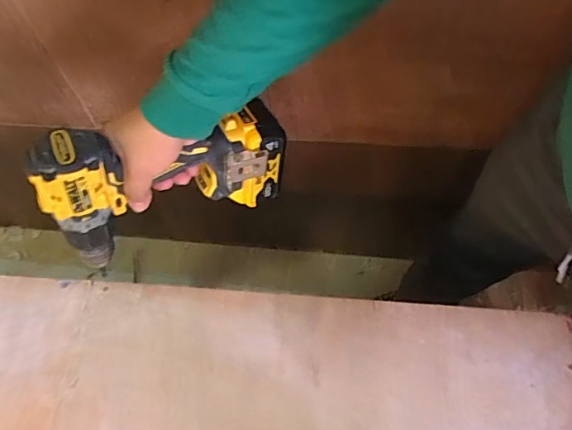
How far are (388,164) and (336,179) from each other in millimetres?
120

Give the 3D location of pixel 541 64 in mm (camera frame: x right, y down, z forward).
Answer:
(342, -202, 640)

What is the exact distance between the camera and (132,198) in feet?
1.603

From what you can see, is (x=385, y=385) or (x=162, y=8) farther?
(x=162, y=8)

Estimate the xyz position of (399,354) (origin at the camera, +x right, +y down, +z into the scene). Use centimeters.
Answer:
(13.5, 16.6, 56.9)

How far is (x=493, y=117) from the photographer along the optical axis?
2.385 ft

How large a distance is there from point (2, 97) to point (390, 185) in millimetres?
752

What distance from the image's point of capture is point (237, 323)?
59.2 centimetres

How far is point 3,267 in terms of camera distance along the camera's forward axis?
1.339 metres

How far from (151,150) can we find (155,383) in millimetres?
283

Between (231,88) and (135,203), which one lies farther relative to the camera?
(135,203)

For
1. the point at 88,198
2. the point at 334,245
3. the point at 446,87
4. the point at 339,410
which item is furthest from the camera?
the point at 334,245

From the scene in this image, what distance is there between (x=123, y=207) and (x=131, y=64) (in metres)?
0.308

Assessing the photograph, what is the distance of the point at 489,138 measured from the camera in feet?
2.496

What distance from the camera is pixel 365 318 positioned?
58.5 cm

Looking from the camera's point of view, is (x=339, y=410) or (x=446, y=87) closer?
(x=339, y=410)

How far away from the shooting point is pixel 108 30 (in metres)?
0.663

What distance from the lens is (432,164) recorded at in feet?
3.038

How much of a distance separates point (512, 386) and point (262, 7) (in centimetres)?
48.3

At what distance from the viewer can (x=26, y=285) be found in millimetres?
634

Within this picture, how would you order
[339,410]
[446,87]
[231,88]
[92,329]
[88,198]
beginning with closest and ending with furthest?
[231,88]
[88,198]
[339,410]
[92,329]
[446,87]

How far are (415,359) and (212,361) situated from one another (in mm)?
241

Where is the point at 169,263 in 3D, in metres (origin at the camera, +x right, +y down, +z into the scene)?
(-0.319, 0.132, 1.302)
